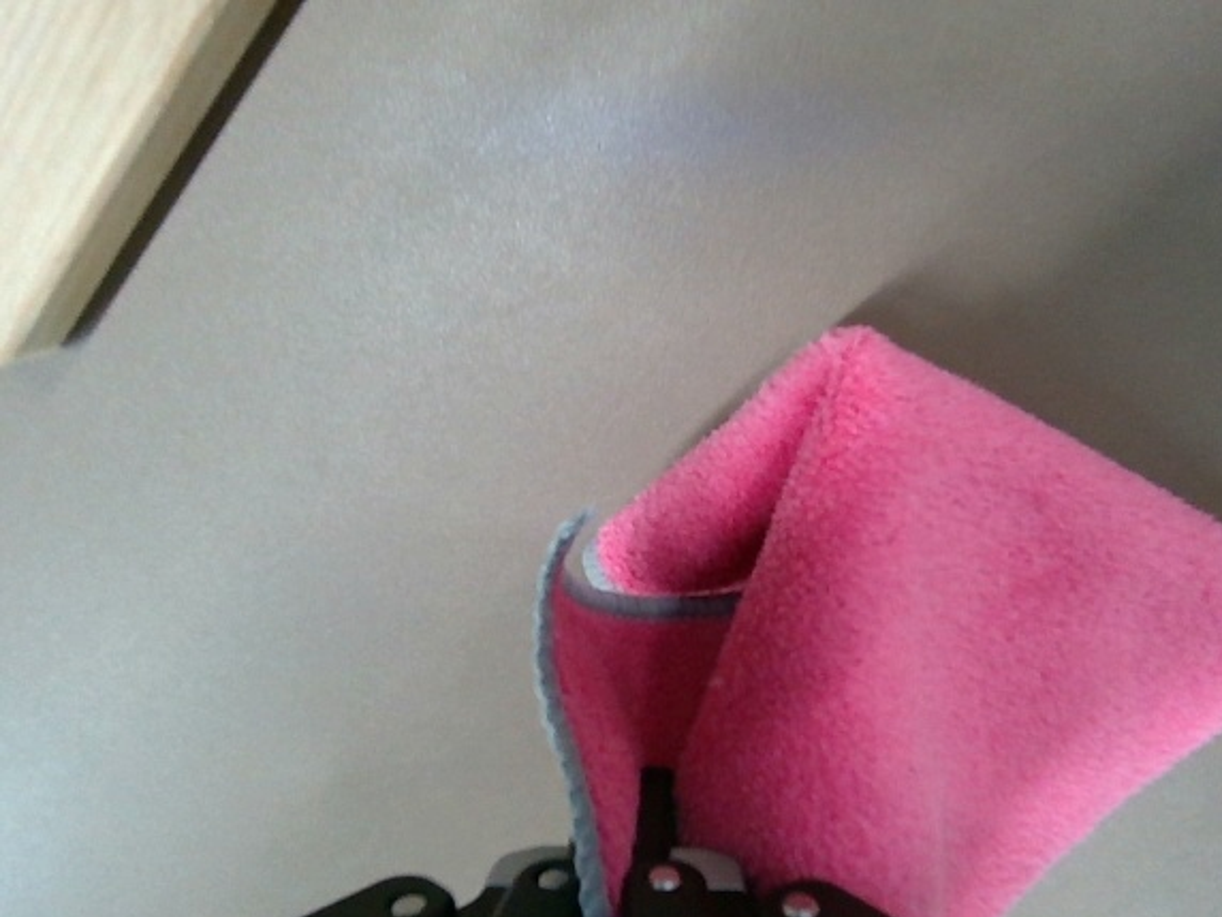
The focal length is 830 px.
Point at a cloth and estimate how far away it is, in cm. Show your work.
Position in the image: (962, 665)
Edges: (681, 459), (1040, 875)
Size in the image = √((1040 - 681)² + (875 - 459)²) = 549 px
Actual size ≈ 11.1 cm
Distance = focal length · actual size / size in the image = 830 · 11.1 / 549 = 16.8 cm
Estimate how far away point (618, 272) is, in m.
0.168
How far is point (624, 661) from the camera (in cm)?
16.0
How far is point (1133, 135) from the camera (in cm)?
14.6
